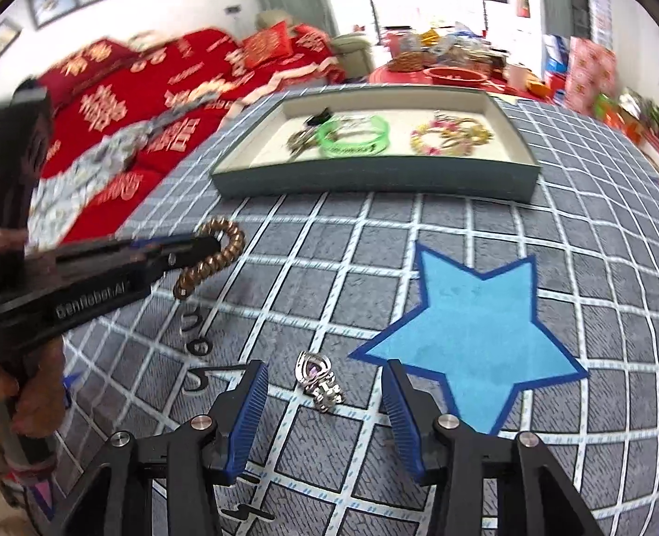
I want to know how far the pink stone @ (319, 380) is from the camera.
13.7 cm
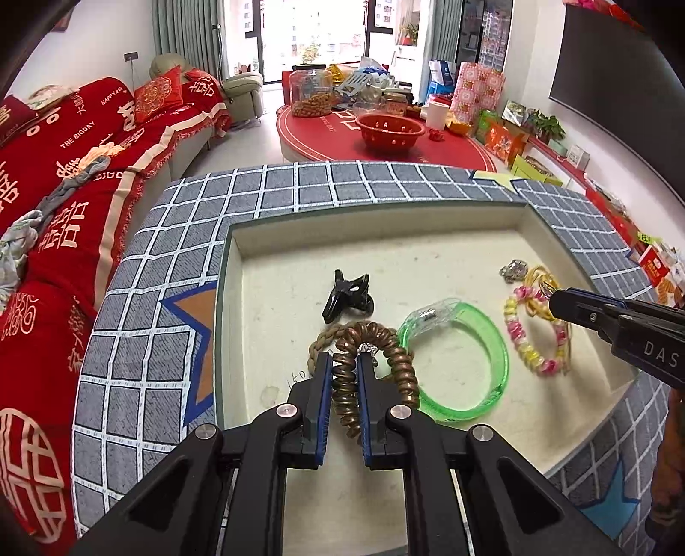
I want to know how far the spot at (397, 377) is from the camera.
11.8 cm
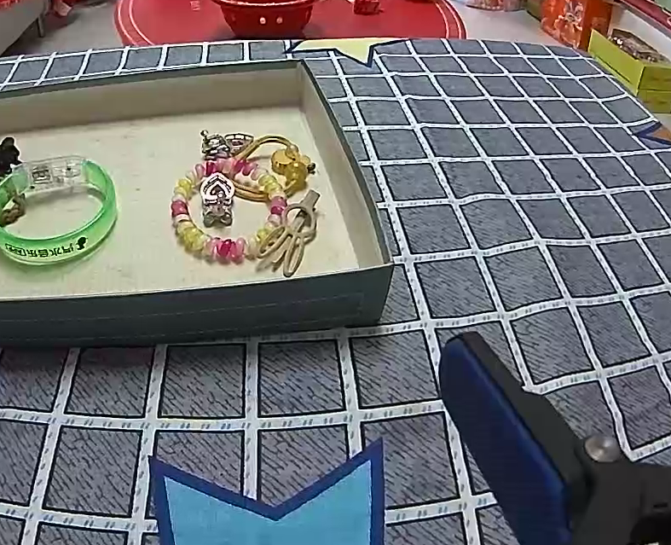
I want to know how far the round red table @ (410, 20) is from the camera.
86.2 cm
